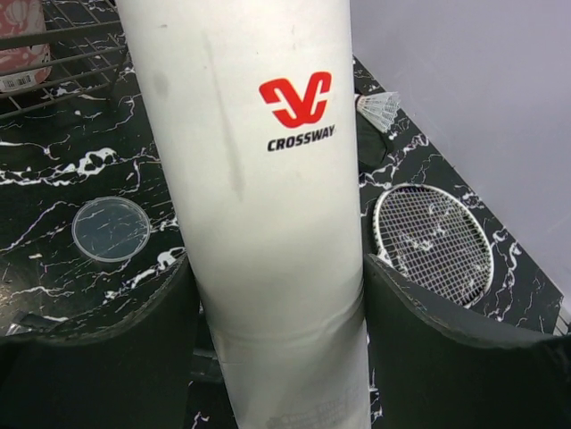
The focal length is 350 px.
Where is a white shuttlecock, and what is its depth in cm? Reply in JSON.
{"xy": [377, 107], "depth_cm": 55.1}
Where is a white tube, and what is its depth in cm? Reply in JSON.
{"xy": [260, 165], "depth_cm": 8.9}
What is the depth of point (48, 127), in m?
0.350
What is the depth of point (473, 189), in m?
0.644
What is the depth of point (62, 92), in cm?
37.3
